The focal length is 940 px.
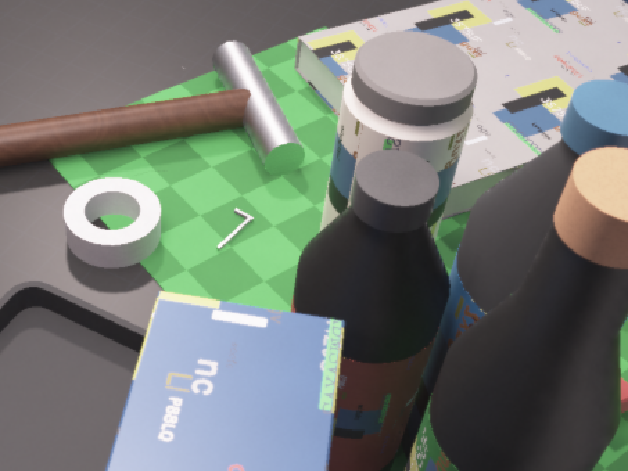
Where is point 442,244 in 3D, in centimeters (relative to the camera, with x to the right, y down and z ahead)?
(7.6, 0.6, 56.6)

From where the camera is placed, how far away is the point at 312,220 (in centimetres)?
56.8

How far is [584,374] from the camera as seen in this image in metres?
0.290

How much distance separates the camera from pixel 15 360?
469 millimetres

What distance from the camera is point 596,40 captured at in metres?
0.688

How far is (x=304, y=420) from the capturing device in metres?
0.275

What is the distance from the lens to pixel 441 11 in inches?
27.36

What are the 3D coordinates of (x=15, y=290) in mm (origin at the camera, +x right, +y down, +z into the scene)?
(-155, 29, 481)

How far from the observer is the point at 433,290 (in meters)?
0.361

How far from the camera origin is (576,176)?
260mm

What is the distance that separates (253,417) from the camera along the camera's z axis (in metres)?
0.273
